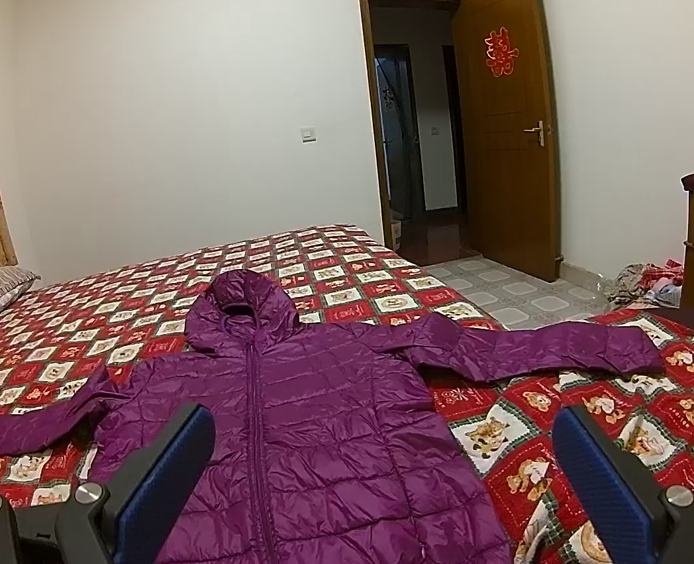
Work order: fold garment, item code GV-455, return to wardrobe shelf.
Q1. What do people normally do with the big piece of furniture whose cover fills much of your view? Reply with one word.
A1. Sleep

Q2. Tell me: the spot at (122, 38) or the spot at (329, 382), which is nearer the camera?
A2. The spot at (329, 382)

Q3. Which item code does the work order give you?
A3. GV-455

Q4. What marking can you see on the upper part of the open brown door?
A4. It has a red decoration shaped like a Chinese character.

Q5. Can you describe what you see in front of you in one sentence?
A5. A purple hooded puffer jacket is spread out on a bed between my two gripper fingers, with white walls and an open wooden door behind it.

